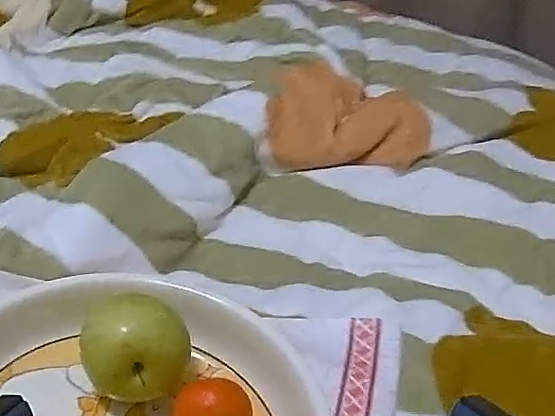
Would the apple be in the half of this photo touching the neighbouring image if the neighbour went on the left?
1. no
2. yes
2

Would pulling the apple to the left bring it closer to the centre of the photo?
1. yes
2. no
2

